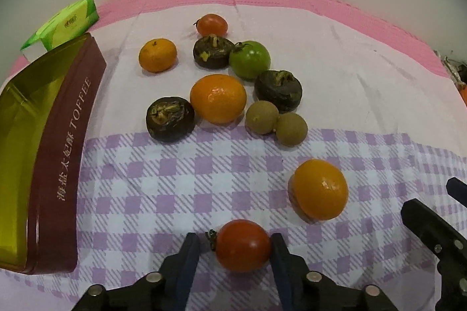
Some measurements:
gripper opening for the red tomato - 0.033 meters
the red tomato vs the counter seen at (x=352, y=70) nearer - The red tomato
